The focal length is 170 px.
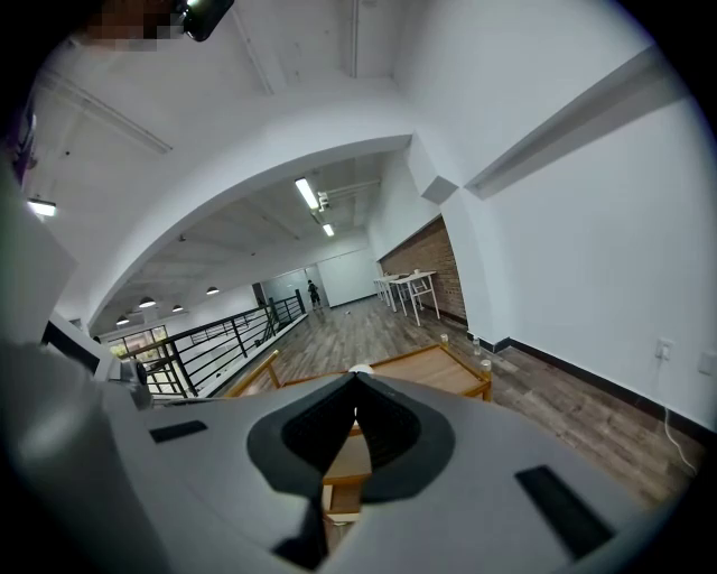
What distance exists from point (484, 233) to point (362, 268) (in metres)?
4.457

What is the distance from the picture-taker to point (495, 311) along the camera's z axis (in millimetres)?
1199

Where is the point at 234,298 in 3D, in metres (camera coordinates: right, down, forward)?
(-3.408, 0.201, 4.202)

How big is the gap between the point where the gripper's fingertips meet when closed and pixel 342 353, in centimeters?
244.1

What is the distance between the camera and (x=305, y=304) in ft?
17.141

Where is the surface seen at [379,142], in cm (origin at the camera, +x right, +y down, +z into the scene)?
(21.6, -136.9, 126.5)

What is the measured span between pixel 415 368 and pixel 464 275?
136.8 centimetres

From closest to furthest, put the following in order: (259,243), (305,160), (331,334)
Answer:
1. (305,160)
2. (331,334)
3. (259,243)

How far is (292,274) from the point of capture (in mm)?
5151

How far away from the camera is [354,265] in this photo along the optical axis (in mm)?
5492

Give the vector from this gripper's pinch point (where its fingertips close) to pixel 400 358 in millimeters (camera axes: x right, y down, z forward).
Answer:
(171, 192, 483)

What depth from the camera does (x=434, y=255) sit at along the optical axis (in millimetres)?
2375

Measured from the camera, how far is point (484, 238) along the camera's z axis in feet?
3.791

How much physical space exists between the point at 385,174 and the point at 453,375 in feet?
10.942

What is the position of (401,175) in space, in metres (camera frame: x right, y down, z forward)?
(0.682, -1.730, 2.199)

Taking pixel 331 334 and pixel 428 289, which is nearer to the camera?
pixel 428 289

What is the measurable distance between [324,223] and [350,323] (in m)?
2.925

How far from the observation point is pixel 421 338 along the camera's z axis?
6.860 ft

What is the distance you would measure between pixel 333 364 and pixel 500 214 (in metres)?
2.372

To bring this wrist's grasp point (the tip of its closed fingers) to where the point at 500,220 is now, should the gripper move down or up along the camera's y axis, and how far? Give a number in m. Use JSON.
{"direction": "up", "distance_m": 0.605}

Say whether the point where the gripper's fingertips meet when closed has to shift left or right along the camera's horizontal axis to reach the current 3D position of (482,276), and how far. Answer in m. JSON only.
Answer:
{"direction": "right", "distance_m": 1.063}

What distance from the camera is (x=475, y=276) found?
51.79 inches

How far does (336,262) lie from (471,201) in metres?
4.565

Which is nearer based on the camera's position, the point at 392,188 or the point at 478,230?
the point at 478,230

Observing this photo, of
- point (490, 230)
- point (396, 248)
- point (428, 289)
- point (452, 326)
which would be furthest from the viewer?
point (396, 248)

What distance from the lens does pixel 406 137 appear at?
1.224m

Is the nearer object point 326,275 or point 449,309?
point 449,309
